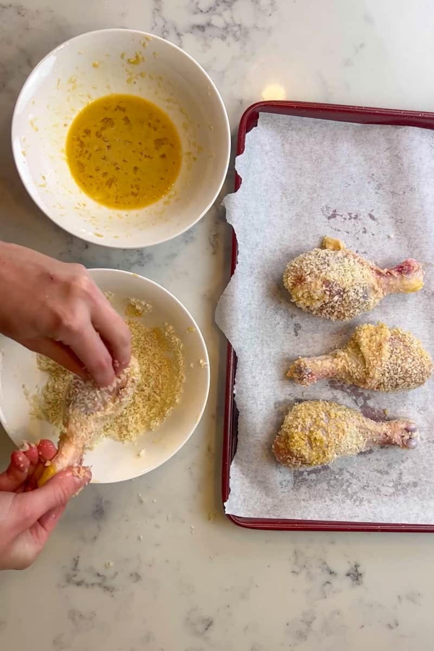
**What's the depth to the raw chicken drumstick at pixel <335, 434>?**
It's about 71.7 cm away.

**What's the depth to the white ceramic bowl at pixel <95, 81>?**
It's about 72.4 cm away.

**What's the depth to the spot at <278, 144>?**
It's about 76.0 cm away.

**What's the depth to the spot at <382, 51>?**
It's about 78.2 cm away.

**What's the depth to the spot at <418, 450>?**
It's about 74.9 cm away.

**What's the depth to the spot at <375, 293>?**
It's about 73.8 cm away.

